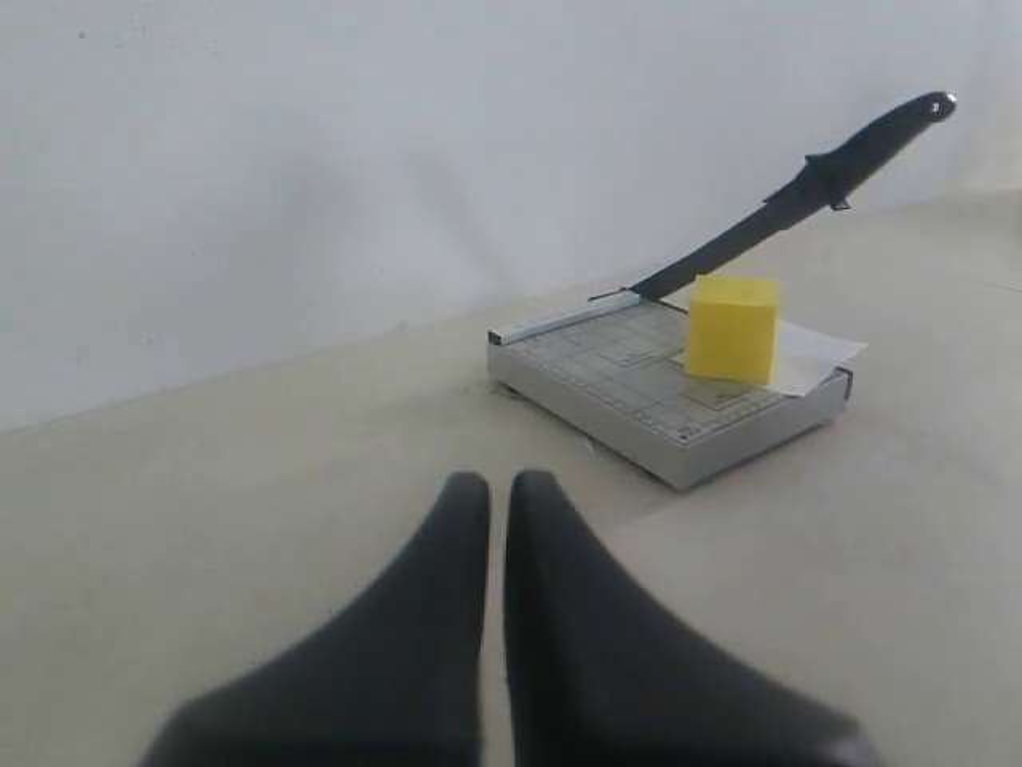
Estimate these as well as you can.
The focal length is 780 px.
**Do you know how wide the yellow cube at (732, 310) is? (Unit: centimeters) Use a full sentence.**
From the image, the width of the yellow cube at (732, 310) is estimated at 5.9 cm.

